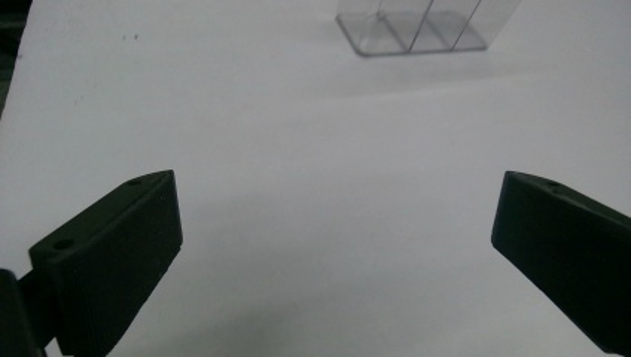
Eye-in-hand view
- Looking at this photo, what's the depth of the spot at pixel <210, 235> (m)?
- 0.151 m.
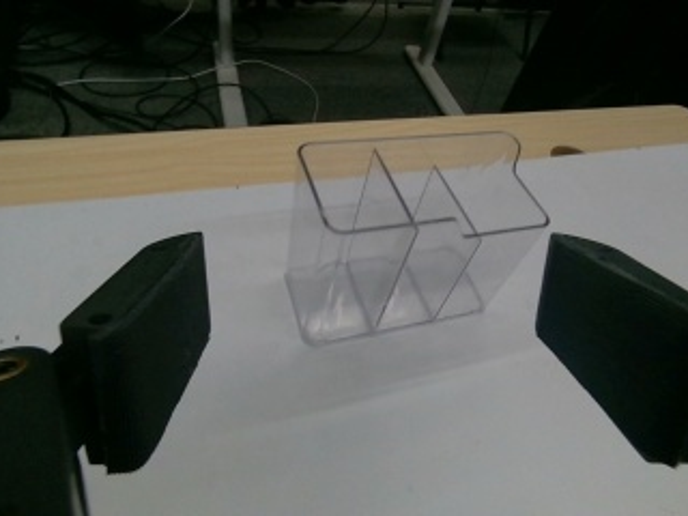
- Looking at this photo, what's the depth of the spot at pixel <82, 110> (m)?
- 1.361 m.
